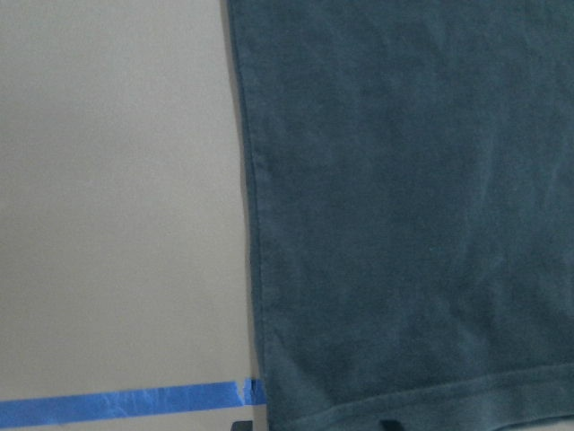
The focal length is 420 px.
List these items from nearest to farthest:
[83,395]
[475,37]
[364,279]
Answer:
[83,395] < [364,279] < [475,37]

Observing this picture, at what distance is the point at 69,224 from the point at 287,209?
96 millimetres

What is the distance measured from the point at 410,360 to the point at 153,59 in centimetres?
18.8

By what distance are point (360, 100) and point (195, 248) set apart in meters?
0.113

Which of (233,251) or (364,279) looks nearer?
(233,251)

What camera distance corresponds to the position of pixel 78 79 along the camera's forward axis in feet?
0.582

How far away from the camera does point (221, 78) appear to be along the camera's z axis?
0.186m

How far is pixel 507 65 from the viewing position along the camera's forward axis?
0.798ft

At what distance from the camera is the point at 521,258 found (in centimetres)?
23.4

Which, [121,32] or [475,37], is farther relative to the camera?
[475,37]

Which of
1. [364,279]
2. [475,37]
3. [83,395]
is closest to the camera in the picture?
[83,395]

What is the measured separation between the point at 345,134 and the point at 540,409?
0.183m

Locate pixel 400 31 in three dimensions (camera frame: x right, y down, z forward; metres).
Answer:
(0.061, -0.101, 0.226)

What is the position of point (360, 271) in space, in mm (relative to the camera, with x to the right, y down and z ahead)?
(36, 27, 207)

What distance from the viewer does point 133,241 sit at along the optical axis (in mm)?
178

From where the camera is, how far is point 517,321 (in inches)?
9.10

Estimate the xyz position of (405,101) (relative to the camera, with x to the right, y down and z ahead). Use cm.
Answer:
(6.3, -6.2, 22.3)

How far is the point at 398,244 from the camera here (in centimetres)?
21.4

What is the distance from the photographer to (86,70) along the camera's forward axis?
0.583ft

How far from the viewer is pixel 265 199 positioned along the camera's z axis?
0.200 metres

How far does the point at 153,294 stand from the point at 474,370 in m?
0.169

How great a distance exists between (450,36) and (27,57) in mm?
214
